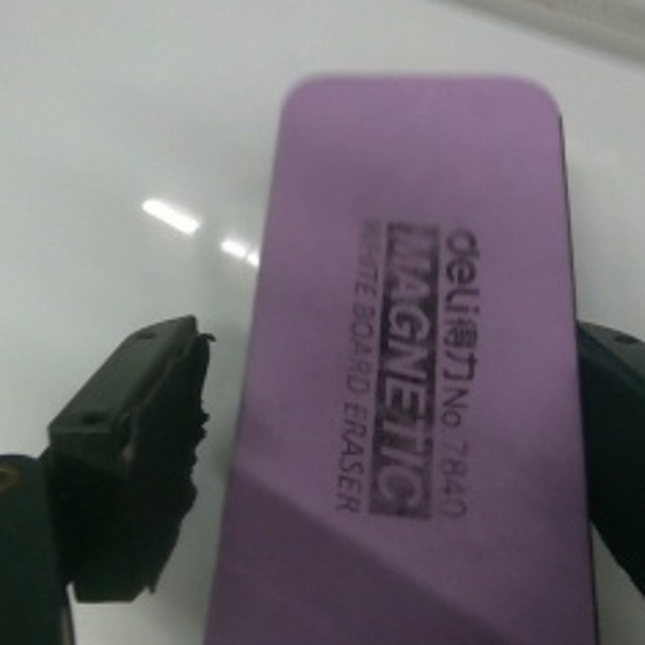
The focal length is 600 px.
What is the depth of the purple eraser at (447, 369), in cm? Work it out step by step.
Actual span: about 4.7 cm
Edges: (249, 369), (577, 369)
Span in pixels = 577 - 249 = 328 px
Distance = focal length * actual span / span in pixels = 600 * 4.7 / 328 = 8.6 cm
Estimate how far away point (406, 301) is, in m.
0.096
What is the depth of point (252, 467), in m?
0.089
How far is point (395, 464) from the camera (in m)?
0.087
